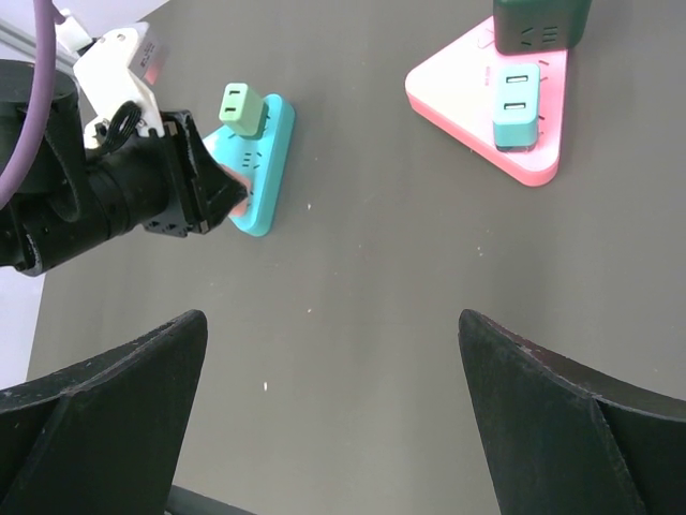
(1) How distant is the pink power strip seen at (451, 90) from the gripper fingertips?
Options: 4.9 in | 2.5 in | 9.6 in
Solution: 9.6 in
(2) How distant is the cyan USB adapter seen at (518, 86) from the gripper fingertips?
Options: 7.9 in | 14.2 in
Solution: 7.9 in
